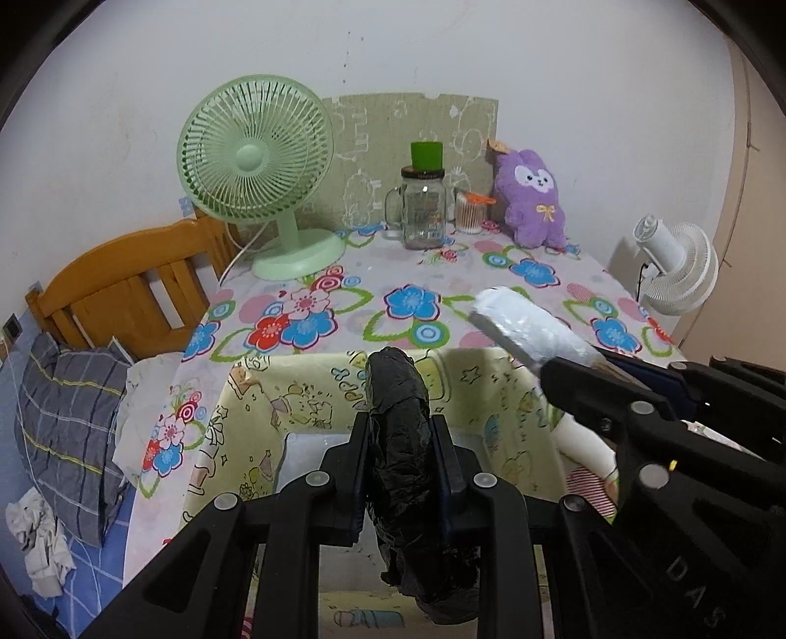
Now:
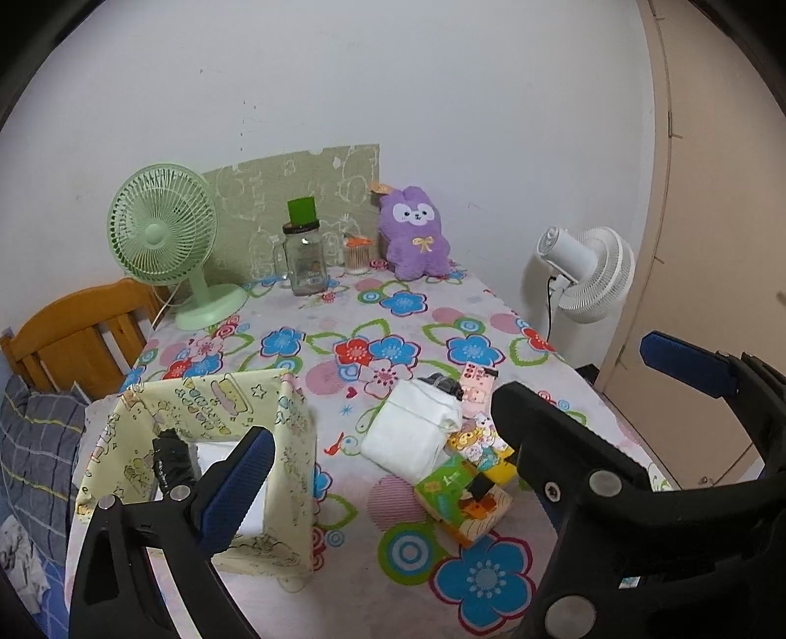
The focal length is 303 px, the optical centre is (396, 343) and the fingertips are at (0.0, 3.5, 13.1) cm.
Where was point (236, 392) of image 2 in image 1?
[437, 375]
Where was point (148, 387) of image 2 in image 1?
[277, 364]
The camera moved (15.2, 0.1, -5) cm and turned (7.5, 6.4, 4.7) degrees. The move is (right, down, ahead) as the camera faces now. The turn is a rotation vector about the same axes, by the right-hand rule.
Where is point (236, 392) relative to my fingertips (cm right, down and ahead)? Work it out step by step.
Same point in image 1: (437, 375)
Lens distortion: too large to triangulate
Depth ≈ 24.3 cm
Right of the camera ≈ -14.4 cm
Down from the camera ≈ 4.4 cm
Offset = (right, down, depth) - fingertips = (-14.4, 4.4, 24.3) - (0.0, 3.5, 13.1) = (-14.4, 0.9, 11.2) cm
Between the fingers? no
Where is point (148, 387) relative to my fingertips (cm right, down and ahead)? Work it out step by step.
Same point in image 1: (277, 364)
Lens distortion: too large to triangulate
Depth ≈ 22.5 cm
Right of the camera ≈ -24.7 cm
Down from the camera ≈ 4.4 cm
Offset = (right, down, depth) - fingertips = (-24.7, 4.4, 22.5) - (0.0, 3.5, 13.1) = (-24.7, 0.9, 9.4) cm
Between the fingers? no
